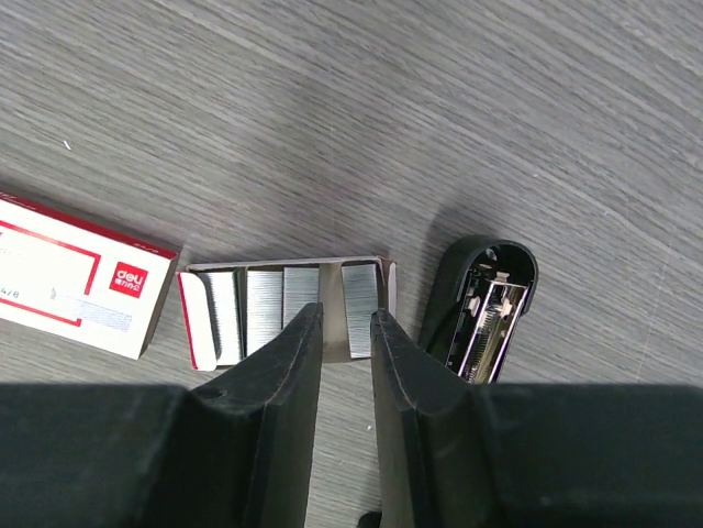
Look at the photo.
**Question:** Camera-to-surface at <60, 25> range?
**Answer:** Looks like 12.8 cm.

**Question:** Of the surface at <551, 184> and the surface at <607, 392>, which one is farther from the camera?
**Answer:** That would be the surface at <551, 184>.

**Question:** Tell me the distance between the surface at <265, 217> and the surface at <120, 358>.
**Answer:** Roughly 7.7 cm.

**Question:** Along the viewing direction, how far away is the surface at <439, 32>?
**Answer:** The surface at <439, 32> sits about 14.0 cm away.

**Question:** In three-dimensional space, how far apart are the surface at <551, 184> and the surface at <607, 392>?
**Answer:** That's roughly 14.1 cm.

